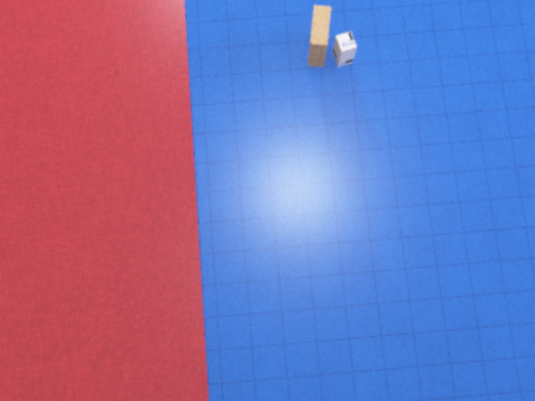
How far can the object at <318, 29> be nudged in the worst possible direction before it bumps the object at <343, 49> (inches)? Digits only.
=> 0.4
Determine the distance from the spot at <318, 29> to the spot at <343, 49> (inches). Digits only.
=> 1.8
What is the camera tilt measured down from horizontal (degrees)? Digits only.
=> 77
